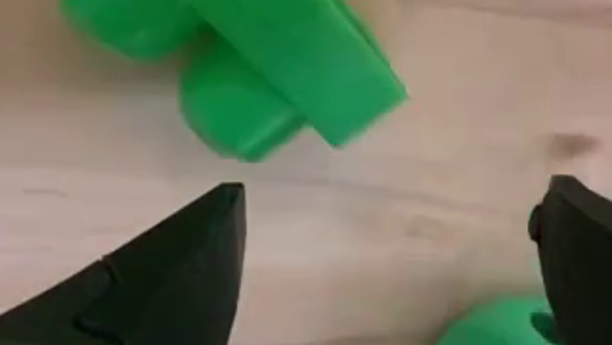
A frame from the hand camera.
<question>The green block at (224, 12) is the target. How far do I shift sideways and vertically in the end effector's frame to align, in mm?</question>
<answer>Shift 29 mm to the left and 33 mm up.</answer>
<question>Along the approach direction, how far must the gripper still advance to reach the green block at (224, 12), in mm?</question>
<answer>That'd be 7 mm.</answer>
